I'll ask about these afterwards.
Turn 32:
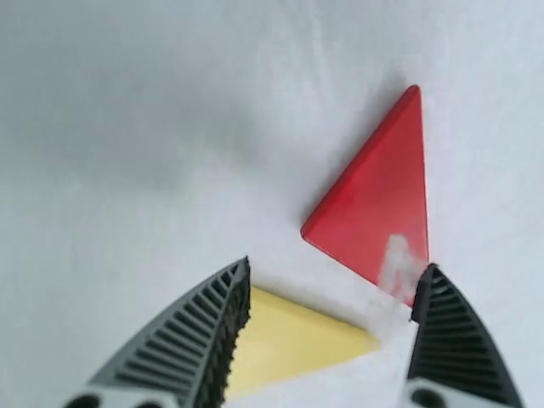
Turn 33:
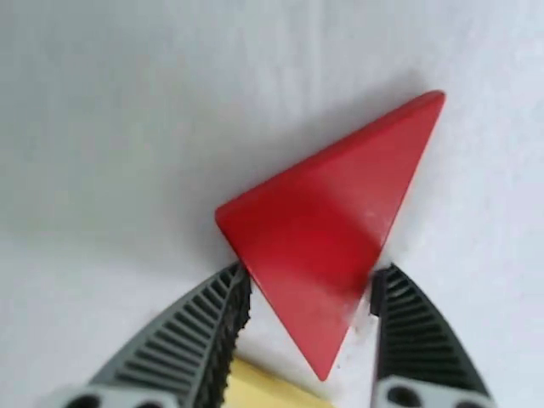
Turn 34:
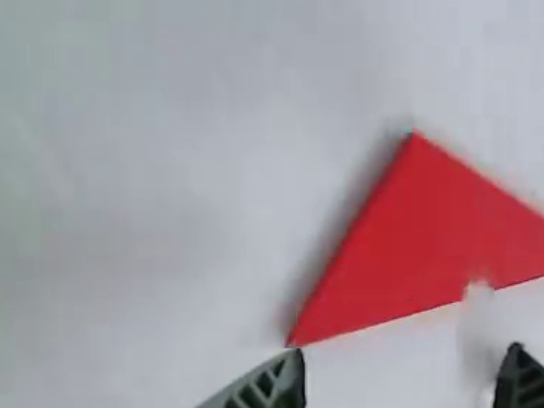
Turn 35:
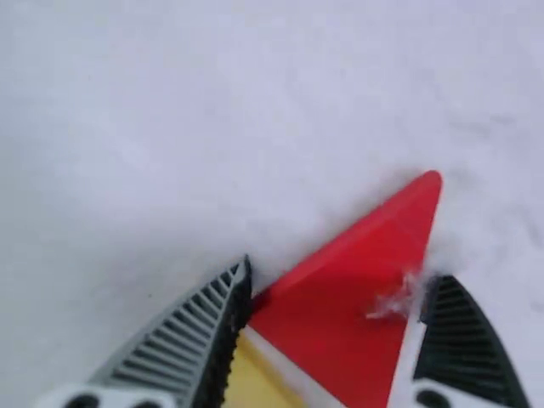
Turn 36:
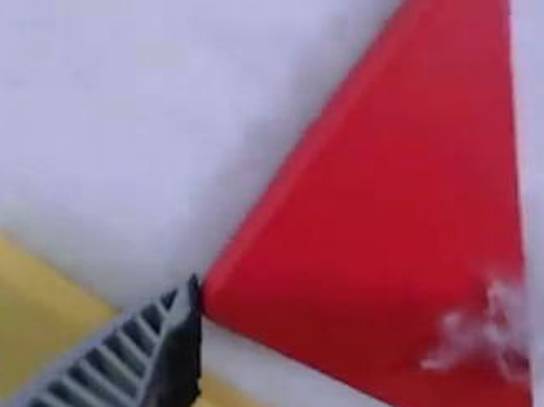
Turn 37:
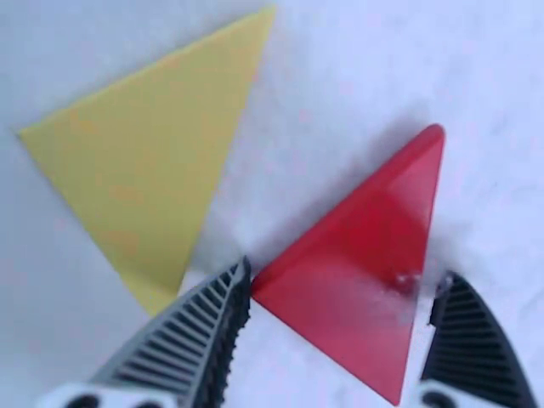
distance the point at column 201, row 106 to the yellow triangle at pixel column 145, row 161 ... 0.9 inches
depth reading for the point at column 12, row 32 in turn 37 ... 3.4 inches
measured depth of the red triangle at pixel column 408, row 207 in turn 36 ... 4.2 inches
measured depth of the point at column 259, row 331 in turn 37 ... 5.0 inches
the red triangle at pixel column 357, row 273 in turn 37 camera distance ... 4.4 inches
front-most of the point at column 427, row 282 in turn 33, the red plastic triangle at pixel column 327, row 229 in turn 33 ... the red plastic triangle at pixel column 327, row 229 in turn 33
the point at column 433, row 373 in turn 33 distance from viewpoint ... 3.3 inches
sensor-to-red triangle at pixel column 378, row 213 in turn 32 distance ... 5.7 inches
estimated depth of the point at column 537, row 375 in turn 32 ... 7.0 inches
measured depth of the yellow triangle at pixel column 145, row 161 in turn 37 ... 4.0 inches
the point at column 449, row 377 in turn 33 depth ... 3.3 inches
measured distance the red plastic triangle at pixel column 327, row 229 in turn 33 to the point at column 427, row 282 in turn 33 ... 1.9 inches
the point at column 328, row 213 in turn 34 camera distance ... 7.1 inches
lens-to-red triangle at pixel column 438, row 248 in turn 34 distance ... 7.0 inches
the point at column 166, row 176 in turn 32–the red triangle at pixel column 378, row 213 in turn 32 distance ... 3.2 inches
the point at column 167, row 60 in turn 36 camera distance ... 4.1 inches
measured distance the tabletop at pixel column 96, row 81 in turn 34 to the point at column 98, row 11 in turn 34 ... 0.7 inches
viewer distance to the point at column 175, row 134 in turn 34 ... 7.2 inches
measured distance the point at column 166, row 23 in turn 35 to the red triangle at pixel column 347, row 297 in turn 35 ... 3.4 inches
